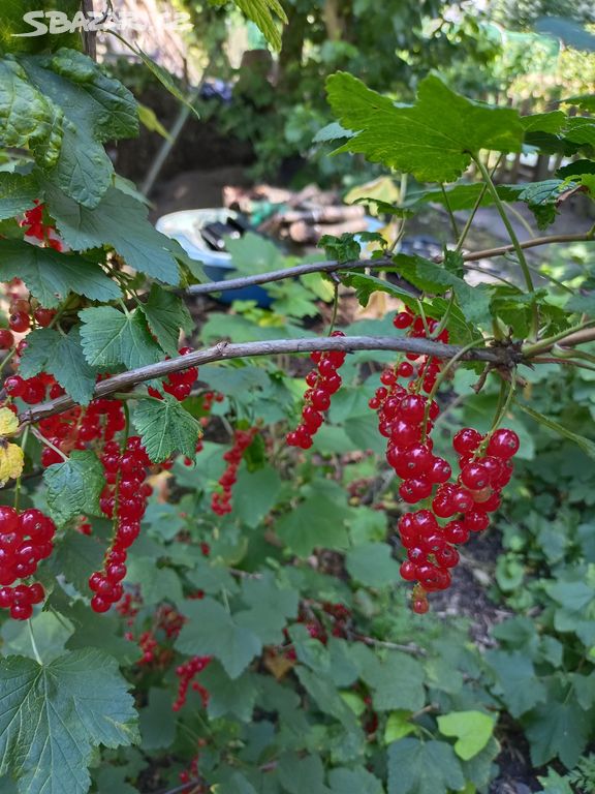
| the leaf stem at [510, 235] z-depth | 13.1 in. |
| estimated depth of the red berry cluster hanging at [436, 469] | 12.7 in. |
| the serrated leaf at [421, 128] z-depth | 12.5 in. |
